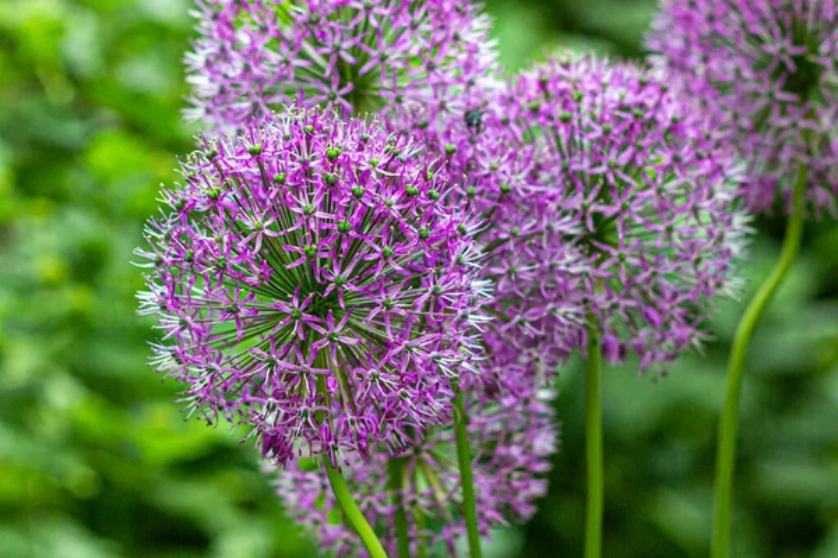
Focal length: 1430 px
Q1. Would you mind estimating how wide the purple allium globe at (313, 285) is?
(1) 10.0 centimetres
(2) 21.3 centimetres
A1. 1

